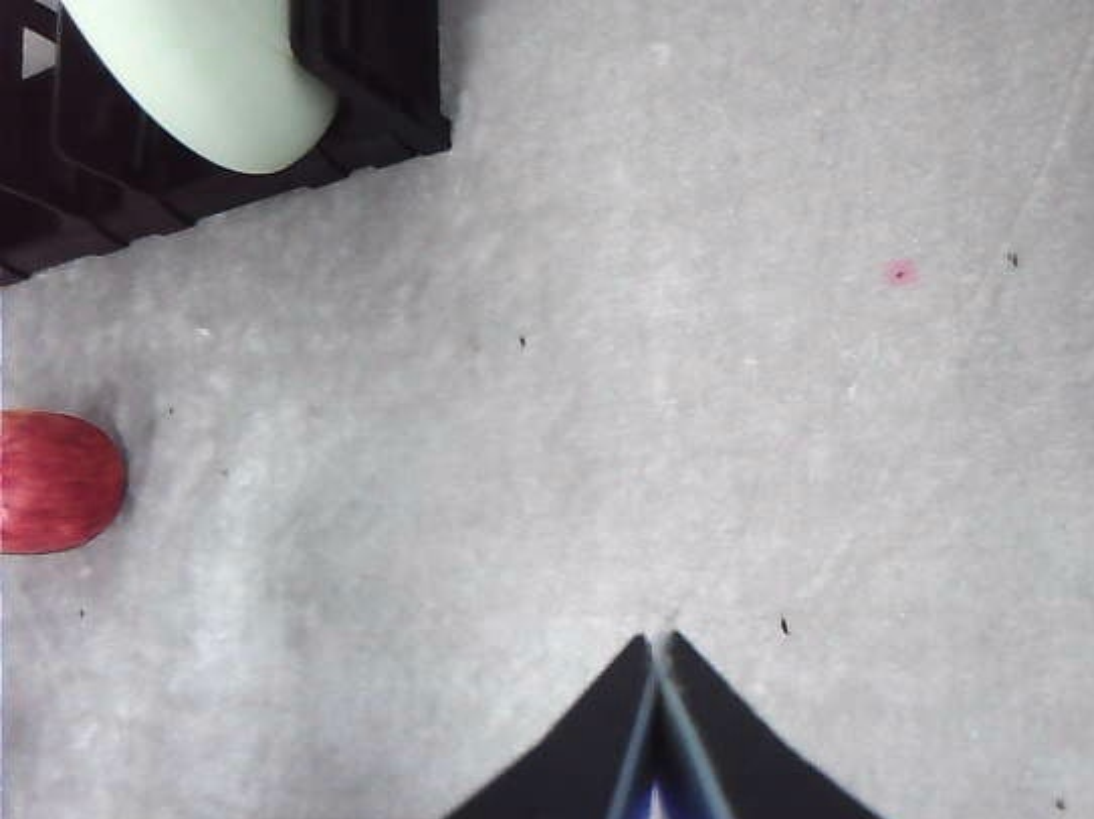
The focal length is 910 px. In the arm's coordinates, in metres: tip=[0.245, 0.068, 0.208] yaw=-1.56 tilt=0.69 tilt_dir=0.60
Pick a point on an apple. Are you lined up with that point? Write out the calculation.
Apple: at (55, 479)
Spot straight below the gripper: (900, 660)
Offset right in the picture: about -0.388 m
Offset up in the picture: about 0.080 m
Picture right, in the arm's axes = (cos(yaw), sin(yaw)) = (cos(-1.56), sin(-1.56)) = (0.011, -1.000)
Picture up, in the arm's axes = (-sin(yaw), cos(yaw)) = (1.000, 0.011)
Move = offset right * picture right + offset up * picture up = -0.388 * (0.011, -1.000) + 0.080 * (1.000, 0.011) = (0.076, 0.389) m
New position = tip + move = (0.245, 0.068) + (0.076, 0.389) = (0.321, 0.457) m
Distance to move = sqrt(0.076^2 + 0.389^2) = 0.396 m
Lined up (within 0.02 m)? 0.396 >= 0.02, so no
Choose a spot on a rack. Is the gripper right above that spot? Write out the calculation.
Rack: at (374, 79)
Spot straight below the gripper: (900, 660)
Offset right in the picture: about -0.195 m
Offset up in the picture: about 0.232 m
Picture right, in the arm's axes = (cos(yaw), sin(yaw)) = (cos(-1.56), sin(-1.56)) = (0.011, -1.000)
Picture up, in the arm's axes = (-sin(yaw), cos(yaw)) = (1.000, 0.011)
Move = offset right * picture right + offset up * picture up = -0.195 * (0.011, -1.000) + 0.232 * (1.000, 0.011) = (0.230, 0.198) m
New position = tip + move = (0.245, 0.068) + (0.230, 0.198) = (0.475, 0.266) m
Distance to move = sqrt(0.230^2 + 0.198^2) = 0.303 m
Lined up (within 0.02 m)? 0.303 >= 0.02, so no
